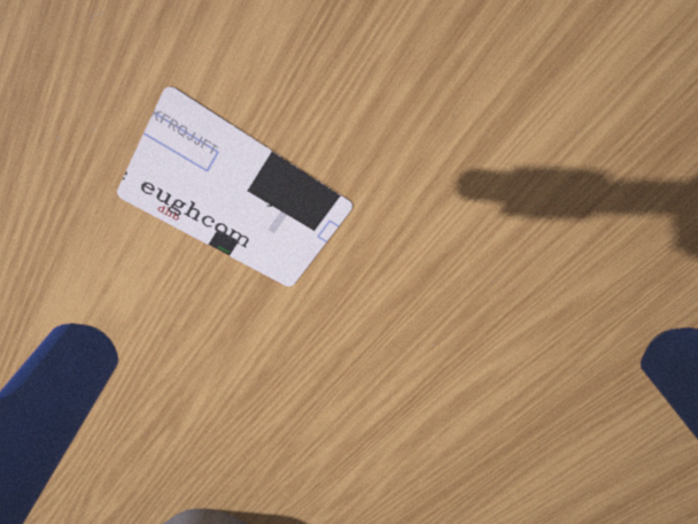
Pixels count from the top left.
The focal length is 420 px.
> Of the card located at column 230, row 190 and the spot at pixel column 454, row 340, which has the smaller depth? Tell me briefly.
The card located at column 230, row 190.
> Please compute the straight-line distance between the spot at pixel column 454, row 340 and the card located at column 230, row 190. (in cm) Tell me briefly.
Somewhere around 14.0 cm.
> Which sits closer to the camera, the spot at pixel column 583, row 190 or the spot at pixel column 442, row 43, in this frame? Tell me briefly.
Looks like the spot at pixel column 442, row 43.
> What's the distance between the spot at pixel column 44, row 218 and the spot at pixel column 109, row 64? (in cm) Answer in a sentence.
The distance is about 7.6 cm.
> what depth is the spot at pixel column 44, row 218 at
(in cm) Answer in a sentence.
It's 18.6 cm away.
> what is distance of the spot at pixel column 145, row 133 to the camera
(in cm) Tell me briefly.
Estimated at 16.7 cm.
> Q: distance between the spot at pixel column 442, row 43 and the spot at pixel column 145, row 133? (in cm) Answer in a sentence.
My estimate is 11.9 cm.
